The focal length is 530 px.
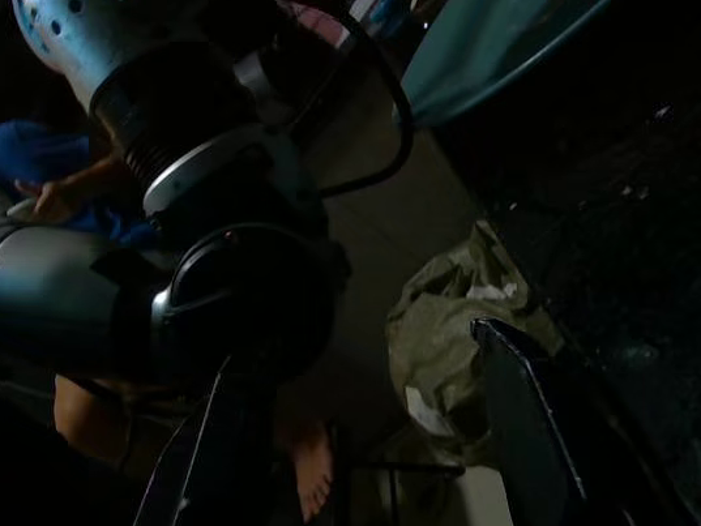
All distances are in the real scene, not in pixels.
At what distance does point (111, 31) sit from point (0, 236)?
0.367ft

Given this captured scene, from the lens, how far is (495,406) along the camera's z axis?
0.097 meters

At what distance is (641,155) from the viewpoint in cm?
17.4

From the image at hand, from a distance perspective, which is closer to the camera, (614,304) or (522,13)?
(614,304)

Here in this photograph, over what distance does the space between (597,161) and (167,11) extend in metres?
0.178

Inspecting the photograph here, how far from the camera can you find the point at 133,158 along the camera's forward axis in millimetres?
217

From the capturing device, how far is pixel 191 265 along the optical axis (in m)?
0.197

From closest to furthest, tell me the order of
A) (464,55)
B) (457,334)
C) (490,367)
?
(490,367), (464,55), (457,334)

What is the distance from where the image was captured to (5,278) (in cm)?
22.9

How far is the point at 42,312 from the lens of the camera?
0.222m

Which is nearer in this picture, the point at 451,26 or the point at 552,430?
the point at 552,430

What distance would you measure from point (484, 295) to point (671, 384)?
2.687ft

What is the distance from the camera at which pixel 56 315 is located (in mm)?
220

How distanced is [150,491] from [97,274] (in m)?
0.174

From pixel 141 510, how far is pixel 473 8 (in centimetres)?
34.9

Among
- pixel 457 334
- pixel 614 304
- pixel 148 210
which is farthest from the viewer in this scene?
pixel 457 334

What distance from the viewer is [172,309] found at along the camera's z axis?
0.199 metres

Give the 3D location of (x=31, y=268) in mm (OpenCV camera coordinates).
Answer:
(-141, 2, 229)

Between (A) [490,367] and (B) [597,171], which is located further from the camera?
(B) [597,171]

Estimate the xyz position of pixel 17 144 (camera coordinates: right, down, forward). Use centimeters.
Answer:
(-73.2, -26.1, 113.7)

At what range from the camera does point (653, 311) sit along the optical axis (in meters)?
0.142

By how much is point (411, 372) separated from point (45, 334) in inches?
32.52

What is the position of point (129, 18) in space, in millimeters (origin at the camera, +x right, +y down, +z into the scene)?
(-91, -100, 213)
